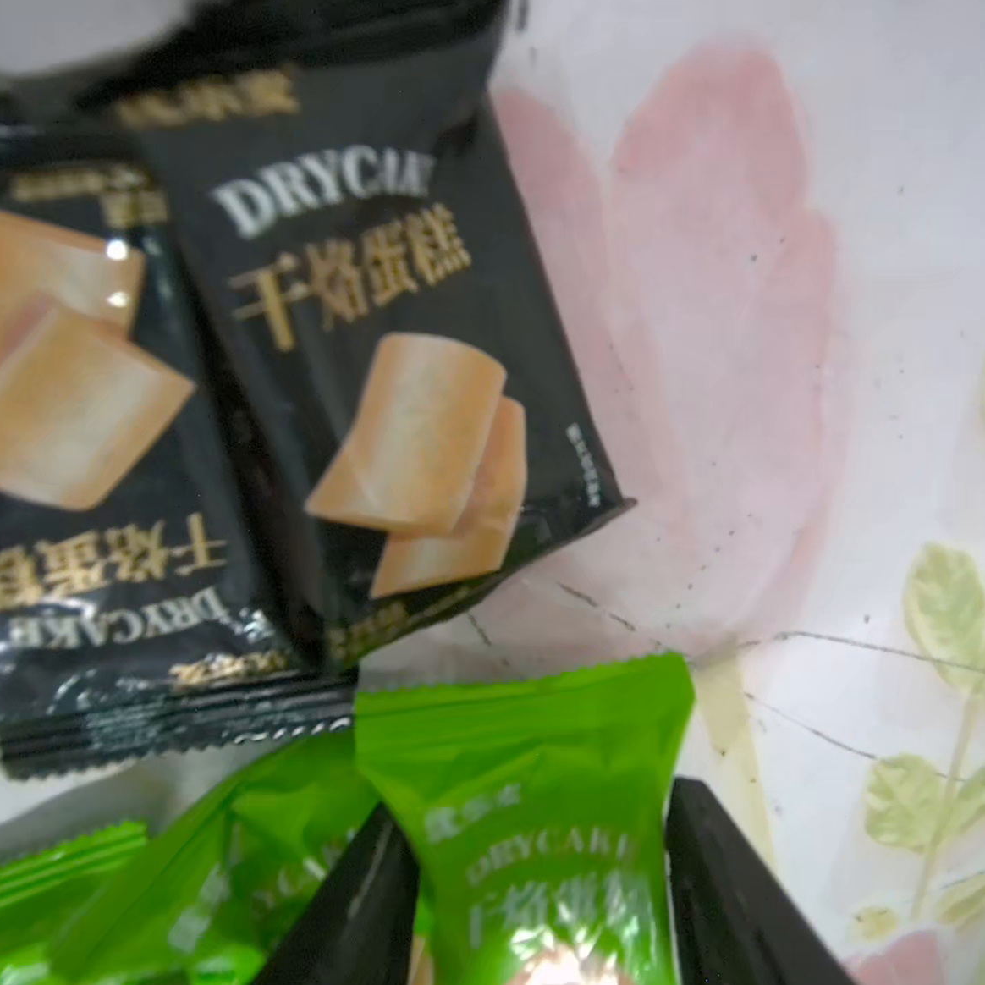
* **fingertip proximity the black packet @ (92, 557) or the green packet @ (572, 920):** green packet
